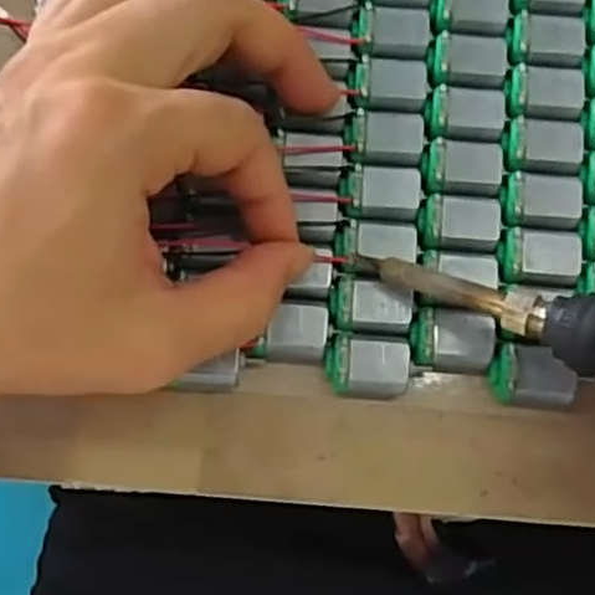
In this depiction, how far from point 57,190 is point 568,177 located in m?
0.171

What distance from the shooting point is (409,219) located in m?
0.269

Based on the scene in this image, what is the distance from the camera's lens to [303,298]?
0.856 feet

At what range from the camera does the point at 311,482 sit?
0.265 m

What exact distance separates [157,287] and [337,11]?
129 millimetres

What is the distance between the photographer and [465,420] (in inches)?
10.59

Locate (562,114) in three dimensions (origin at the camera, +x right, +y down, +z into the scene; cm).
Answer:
(9.1, -6.2, 27.6)

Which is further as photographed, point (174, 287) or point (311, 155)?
point (311, 155)

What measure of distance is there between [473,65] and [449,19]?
0.74 inches

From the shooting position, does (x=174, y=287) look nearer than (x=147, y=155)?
No

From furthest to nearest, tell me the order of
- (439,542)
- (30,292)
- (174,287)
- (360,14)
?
(439,542), (360,14), (174,287), (30,292)

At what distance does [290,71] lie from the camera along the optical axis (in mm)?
249

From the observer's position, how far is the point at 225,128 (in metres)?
0.213

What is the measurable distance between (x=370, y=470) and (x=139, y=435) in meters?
0.079

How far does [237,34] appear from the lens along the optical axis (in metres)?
0.232

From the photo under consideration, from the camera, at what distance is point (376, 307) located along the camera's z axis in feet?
0.854

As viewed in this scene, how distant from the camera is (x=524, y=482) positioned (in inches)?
10.46

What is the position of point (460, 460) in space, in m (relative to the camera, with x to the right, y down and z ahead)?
(0.055, 0.055, 0.267)

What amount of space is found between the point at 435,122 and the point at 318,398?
102 millimetres

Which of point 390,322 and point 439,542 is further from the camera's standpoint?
point 439,542

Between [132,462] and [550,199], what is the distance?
166mm

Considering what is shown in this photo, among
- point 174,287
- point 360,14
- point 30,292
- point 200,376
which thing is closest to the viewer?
point 30,292

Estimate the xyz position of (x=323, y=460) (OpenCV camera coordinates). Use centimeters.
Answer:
(0.9, 5.5, 26.7)
